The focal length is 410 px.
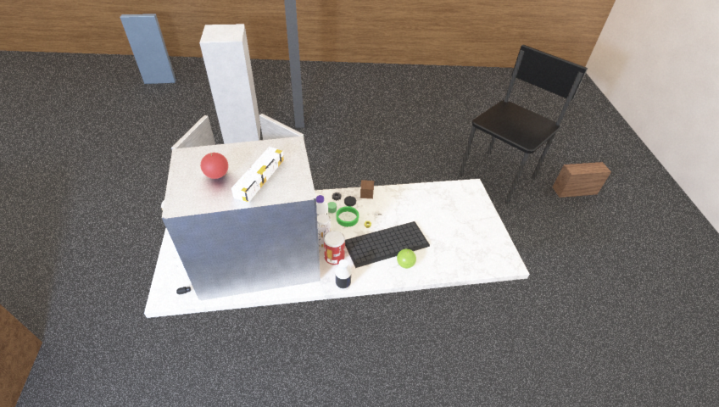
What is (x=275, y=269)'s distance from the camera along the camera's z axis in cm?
131.6

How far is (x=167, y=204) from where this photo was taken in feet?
3.603

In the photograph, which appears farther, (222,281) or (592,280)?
(592,280)

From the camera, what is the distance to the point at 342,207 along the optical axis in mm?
1644

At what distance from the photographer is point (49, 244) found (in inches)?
93.50

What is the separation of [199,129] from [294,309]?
112.8 cm

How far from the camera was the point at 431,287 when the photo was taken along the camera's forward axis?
1443 millimetres

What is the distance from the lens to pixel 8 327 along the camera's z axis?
5.744ft

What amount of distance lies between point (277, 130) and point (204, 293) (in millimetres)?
595

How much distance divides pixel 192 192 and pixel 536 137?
2.123 m

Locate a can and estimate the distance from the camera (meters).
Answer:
(323, 227), 1.443 meters

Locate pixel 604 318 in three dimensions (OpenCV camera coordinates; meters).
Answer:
(1.308, 0.612, 2.169)

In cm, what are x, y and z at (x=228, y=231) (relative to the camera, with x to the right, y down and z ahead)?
(-37.0, 8.0, 115.0)

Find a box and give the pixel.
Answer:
[258,175]

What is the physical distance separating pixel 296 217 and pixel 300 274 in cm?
27.8

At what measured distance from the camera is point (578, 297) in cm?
225.6

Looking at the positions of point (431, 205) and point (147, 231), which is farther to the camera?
point (147, 231)

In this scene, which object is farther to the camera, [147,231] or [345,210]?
[147,231]

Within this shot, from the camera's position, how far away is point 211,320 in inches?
81.76

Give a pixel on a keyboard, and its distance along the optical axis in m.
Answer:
(385, 243), 1.531 m
